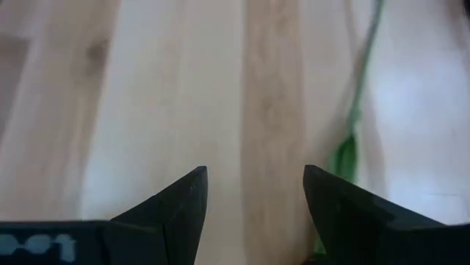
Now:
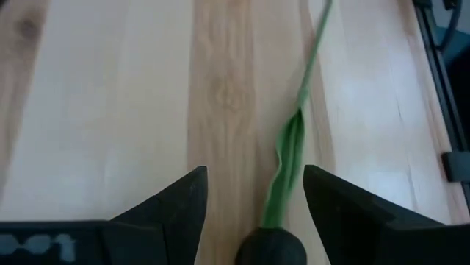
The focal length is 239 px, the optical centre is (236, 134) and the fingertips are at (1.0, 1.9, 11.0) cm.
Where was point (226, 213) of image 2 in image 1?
[281, 238]
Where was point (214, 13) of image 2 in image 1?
[264, 32]
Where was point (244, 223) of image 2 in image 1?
[298, 249]
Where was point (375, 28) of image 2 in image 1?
[425, 41]
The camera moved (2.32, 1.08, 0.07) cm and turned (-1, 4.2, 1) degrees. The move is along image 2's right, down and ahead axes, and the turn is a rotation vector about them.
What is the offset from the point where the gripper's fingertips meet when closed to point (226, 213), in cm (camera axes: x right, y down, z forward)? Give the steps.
Match in image 1: (281, 238)
Lens distortion: small
Without the rotation = (281, 238) rotated by (1, -4.2, -1) degrees = (265, 231)
Shift in x = 265 − 226 = 39 px
Pixels from centre = 265 − 236 = 29 px
Depth = (focal length × move right − pixels from centre × move ahead) / shift = (239 × 2.32 − 29 × 0.07) / 39 = (554.48 − 2.03) / 39 = 552.45 / 39 = 14.2 cm
Right of the camera = (x − centre x) × depth / focal length = (226 − 236) × 14.2 / 239 = -0.6 cm
Down from the camera = (y − centre y) × depth / focal length = (213 − 134) × 14.2 / 239 = 4.7 cm
Offset = (right, down, depth) − fingertips = (-0.6, 4.7, 14.2) − (1.0, 1.9, 11.0) = (-1.6, 2.8, 3.2) cm
Would the fingertips close on that exact spot? no
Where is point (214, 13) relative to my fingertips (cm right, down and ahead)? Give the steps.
Match in image 1: (264, 32)
Lens distortion: small
Without the rotation = (264, 32) rotated by (1, -4.2, -1) degrees = (245, 27)
Shift in x = 245 − 214 = 31 px
Pixels from centre = 245 − 236 = 9 px
Depth = (focal length × move right − pixels from centre × move ahead) / shift = (239 × 2.32 − 9 × 0.07) / 31 = (554.48 − 0.63) / 31 = 553.85 / 31 = 17.9 cm
Right of the camera = (x − centre x) × depth / focal length = (214 − 236) × 17.9 / 239 = -1.6 cm
Down from the camera = (y − centre y) × depth / focal length = (13 − 134) × 17.9 / 239 = -9.1 cm
Offset = (right, down, depth) − fingertips = (-1.6, -9.1, 17.9) − (1.0, 1.9, 11.0) = (-2.6, -11.0, 6.9) cm
Would the fingertips close on that exact spot? no
